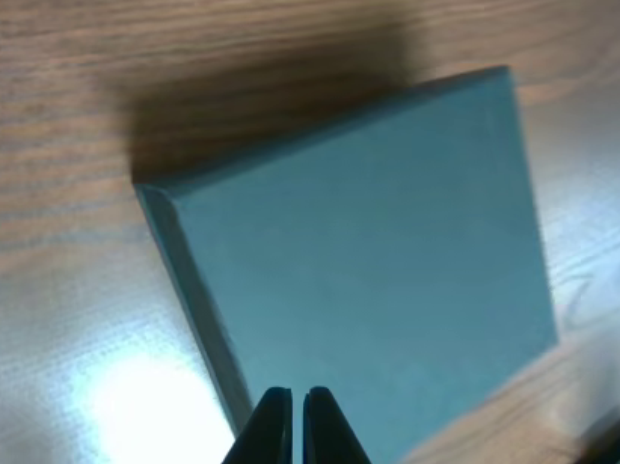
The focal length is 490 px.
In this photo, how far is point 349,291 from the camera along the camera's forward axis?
0.776ft

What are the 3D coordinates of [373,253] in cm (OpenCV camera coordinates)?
(3.1, 1.1, 24.0)

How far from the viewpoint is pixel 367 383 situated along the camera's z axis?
9.82 inches

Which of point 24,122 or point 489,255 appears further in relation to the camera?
point 489,255

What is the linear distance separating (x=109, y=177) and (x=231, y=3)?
0.12 metres

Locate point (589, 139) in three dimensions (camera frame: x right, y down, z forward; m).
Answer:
(0.253, -0.084, 0.452)

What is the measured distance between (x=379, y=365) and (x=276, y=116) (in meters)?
0.16

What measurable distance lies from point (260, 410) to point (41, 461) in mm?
242

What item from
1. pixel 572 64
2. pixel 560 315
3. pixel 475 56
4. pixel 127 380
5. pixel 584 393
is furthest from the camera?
pixel 584 393

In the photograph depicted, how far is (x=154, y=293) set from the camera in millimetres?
275

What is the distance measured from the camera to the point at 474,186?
0.27 metres

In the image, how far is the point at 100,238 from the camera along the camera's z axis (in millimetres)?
257

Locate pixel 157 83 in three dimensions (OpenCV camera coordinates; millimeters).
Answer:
(-82, -80, 262)

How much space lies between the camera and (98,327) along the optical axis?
26.2 cm

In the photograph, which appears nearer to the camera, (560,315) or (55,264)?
(55,264)

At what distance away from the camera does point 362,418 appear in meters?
0.25

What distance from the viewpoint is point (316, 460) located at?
0.06 meters

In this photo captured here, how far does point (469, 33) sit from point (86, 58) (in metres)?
0.27

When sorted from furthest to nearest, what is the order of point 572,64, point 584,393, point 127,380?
point 584,393, point 572,64, point 127,380

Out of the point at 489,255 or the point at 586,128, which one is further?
the point at 586,128

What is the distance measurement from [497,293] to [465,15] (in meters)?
0.21

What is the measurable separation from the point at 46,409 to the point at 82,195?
0.12 m

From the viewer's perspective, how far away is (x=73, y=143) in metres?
0.24
